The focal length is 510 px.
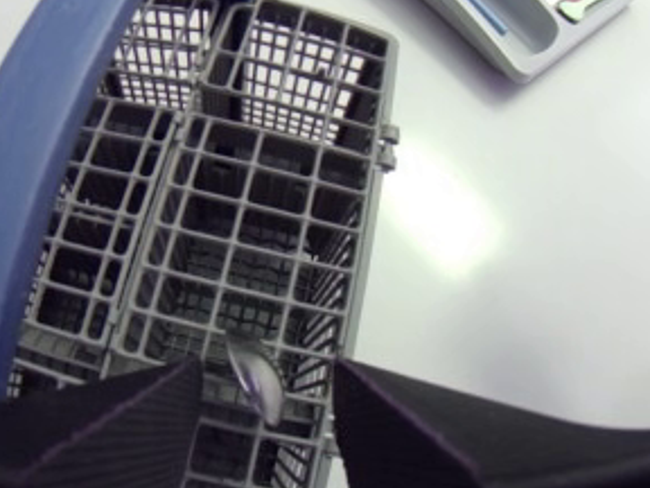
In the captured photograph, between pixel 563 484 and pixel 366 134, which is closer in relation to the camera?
pixel 563 484

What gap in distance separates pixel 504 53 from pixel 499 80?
36 mm

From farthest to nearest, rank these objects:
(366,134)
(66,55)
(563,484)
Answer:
(366,134) > (66,55) > (563,484)

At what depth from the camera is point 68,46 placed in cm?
7.1

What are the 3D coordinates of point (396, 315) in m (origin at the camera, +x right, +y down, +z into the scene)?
(0.041, 0.041, 0.292)

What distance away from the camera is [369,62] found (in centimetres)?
20.4

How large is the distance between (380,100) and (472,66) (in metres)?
0.21

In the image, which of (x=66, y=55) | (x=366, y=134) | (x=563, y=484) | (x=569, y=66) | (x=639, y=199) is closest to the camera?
(x=563, y=484)

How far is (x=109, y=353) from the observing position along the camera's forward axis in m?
0.15

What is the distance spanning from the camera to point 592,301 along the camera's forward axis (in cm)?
32.0

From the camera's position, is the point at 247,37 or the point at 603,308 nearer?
the point at 247,37

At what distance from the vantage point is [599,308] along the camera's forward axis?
0.32m

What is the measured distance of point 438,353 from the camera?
0.949 feet

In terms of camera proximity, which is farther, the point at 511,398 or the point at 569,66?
the point at 569,66

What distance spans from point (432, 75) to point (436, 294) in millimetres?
162

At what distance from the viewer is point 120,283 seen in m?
0.15

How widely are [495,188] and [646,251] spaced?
5.66 inches

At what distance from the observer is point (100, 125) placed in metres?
0.17

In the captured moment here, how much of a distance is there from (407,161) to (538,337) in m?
0.14

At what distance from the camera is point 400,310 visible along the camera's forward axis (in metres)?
0.29

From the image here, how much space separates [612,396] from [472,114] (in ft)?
0.73

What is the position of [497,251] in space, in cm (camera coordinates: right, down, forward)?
(11.2, 0.5, 31.7)

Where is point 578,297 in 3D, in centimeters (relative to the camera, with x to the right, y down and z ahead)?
(17.5, 3.6, 31.9)
